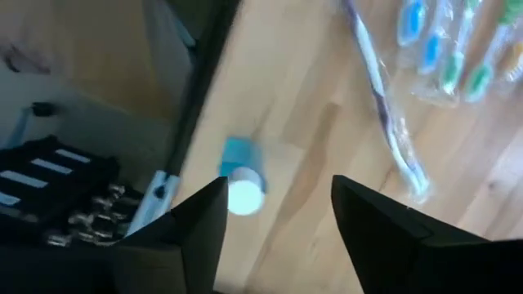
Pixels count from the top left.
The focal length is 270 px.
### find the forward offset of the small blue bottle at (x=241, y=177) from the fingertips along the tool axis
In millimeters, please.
38

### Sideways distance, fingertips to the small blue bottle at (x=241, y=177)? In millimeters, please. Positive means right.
-21

